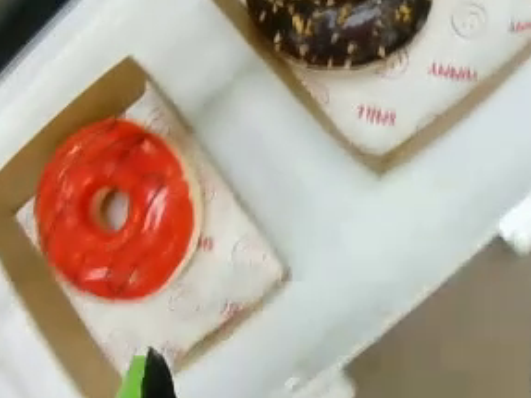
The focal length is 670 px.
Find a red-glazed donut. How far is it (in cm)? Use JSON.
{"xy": [130, 261], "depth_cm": 31.5}
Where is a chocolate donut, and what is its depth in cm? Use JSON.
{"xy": [326, 30], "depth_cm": 30.4}
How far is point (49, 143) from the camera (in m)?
0.347
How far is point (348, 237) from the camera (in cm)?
32.1
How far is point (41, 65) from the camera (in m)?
0.380
